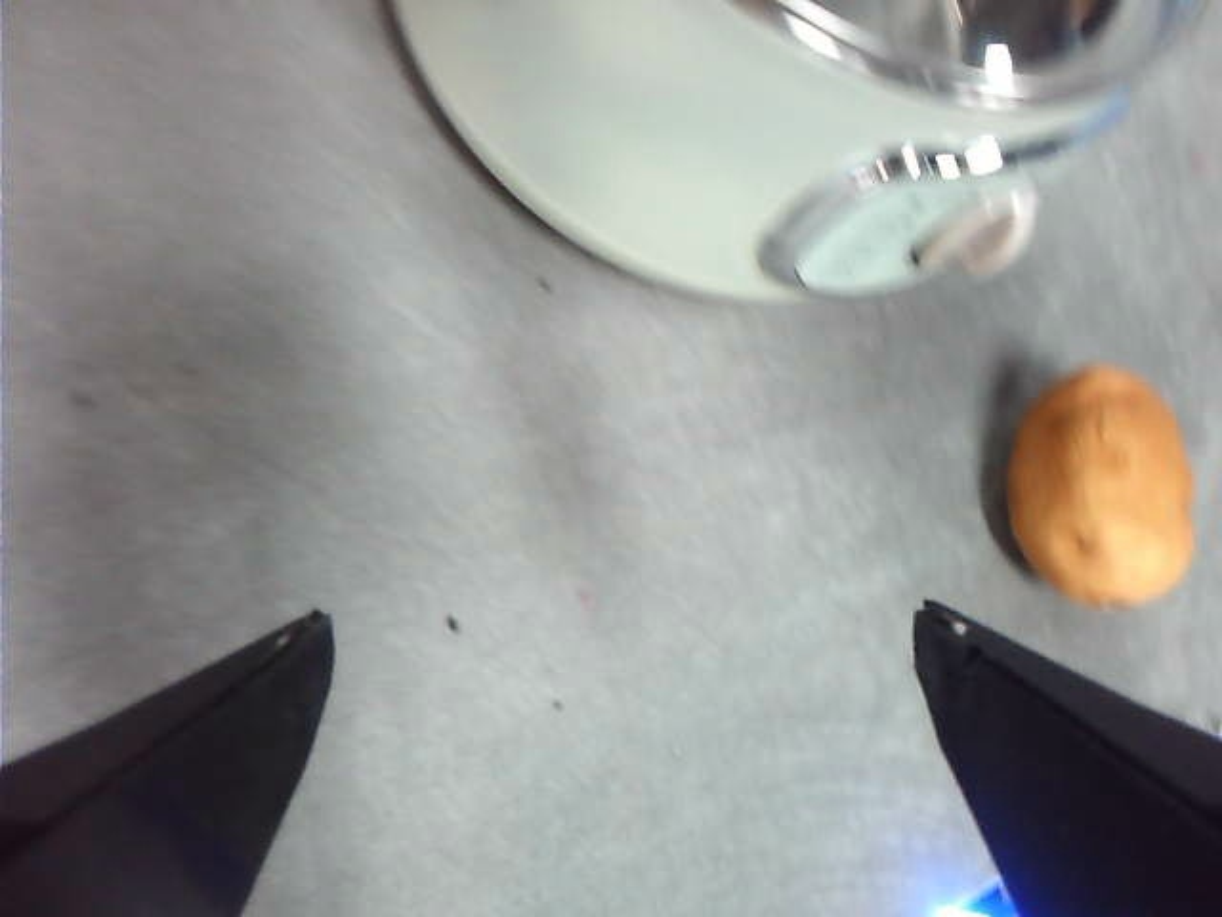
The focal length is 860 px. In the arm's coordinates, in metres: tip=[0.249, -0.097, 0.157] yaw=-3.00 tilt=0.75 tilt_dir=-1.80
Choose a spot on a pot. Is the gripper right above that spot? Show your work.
Pot: at (764, 132)
Spot straight below the gripper: (472, 696)
Error right in the image ≈ 0.052 m
Error up in the image ≈ 0.135 m
Image right, in the arm's axes = (cos(yaw), sin(yaw)) = (cos(-3.00), sin(-3.00)) = (-0.990, -0.141)
Image up, in the arm's axes = (-sin(yaw), cos(yaw)) = (0.141, -0.990)
Move = error right × image right + error up × image up = 0.052 × (-0.990, -0.141) + 0.135 × (0.141, -0.990) = (-0.032, -0.141) m
Goal = tip + move = (0.249, -0.097) + (-0.032, -0.141) = (0.217, -0.238) m
Distance to move = √((-0.032)² + (-0.141)²) = 0.145 m
Lined up (within 0.02 m)? 0.145 ≥ 0.02, so no
